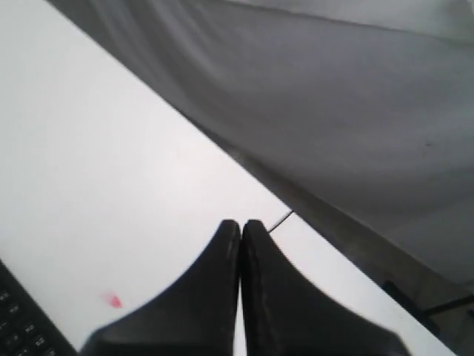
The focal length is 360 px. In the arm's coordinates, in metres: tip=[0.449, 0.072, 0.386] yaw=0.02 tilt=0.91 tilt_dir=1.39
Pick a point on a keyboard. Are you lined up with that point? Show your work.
Keyboard: at (28, 334)
Going straight down, the gripper lands at: (149, 345)
Error right in the image ≈ -0.133 m
Error up in the image ≈ 0.008 m
Image right, in the arm's axes = (cos(yaw), sin(yaw)) = (cos(0.02), sin(0.02)) = (1.000, 0.020)
Image up, in the arm's axes = (-sin(yaw), cos(yaw)) = (-0.020, 1.000)
Move = error right * image right + error up * image up = -0.133 * (1.000, 0.020) + 0.008 * (-0.020, 1.000) = (-0.133, 0.005) m
Target = tip + move = (0.449, 0.072) + (-0.133, 0.005) = (0.316, 0.077) m
Distance to move = sqrt((-0.133)^2 + 0.005^2) = 0.133 m
Lined up (within 0.02 m)? 0.133 >= 0.02, so no
